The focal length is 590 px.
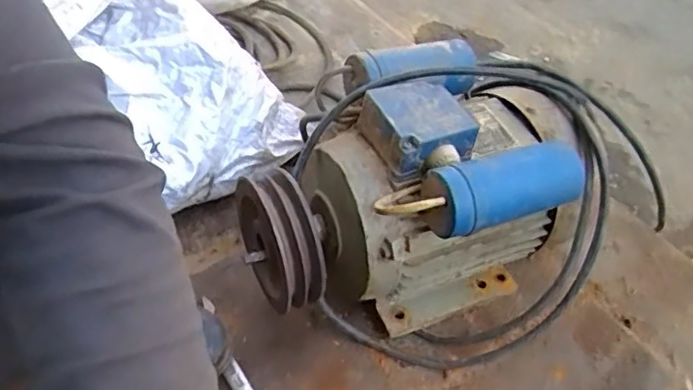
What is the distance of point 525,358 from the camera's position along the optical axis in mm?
579

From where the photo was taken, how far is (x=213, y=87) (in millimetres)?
627

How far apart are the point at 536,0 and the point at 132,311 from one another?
1.381 metres

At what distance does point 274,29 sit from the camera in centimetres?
93.7

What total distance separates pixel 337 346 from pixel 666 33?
112.2cm

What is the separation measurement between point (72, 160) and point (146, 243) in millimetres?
47

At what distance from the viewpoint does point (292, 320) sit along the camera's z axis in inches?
23.55

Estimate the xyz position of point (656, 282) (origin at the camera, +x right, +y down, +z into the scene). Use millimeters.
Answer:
(341, 96, 648)

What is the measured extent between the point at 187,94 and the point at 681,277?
57.7 centimetres

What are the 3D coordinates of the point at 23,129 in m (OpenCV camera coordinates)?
(-0.132, -0.027, 0.242)

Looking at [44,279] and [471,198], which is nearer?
[44,279]

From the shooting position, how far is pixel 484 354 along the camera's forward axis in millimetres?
557

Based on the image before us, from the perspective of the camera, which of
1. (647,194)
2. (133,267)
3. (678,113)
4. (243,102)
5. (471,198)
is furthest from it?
(678,113)

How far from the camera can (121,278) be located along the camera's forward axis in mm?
251

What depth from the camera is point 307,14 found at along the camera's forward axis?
3.285 ft

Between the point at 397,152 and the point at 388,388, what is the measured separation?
23.0cm

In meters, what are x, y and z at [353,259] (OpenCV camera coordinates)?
(0.006, 0.056, 0.512)

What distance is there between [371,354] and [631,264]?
31.5 cm

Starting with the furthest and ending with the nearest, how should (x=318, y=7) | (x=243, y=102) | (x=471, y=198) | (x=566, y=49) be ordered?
(x=566, y=49), (x=318, y=7), (x=243, y=102), (x=471, y=198)

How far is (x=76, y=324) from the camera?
0.810ft

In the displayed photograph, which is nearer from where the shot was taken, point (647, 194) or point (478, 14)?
point (647, 194)

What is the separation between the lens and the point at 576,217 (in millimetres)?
559
